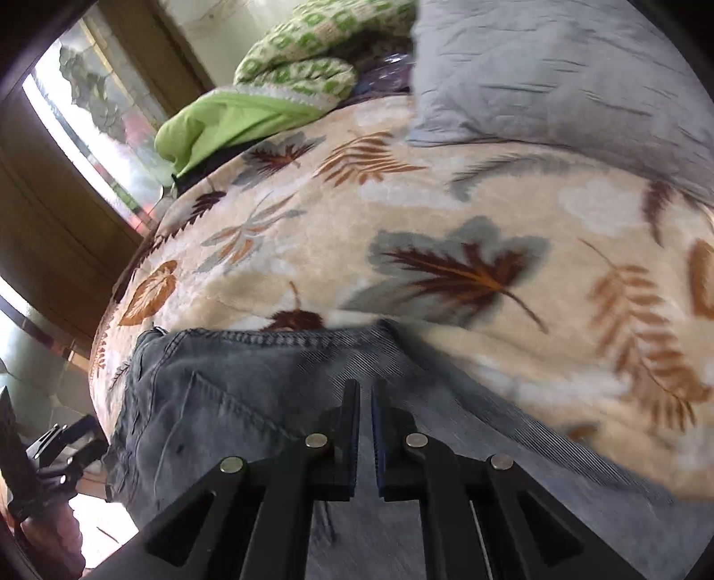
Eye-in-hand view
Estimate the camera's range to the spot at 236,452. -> 14.4 cm
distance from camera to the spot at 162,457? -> 13.9 cm
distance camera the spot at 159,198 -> 69.8 cm
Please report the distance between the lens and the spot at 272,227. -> 28.6 cm
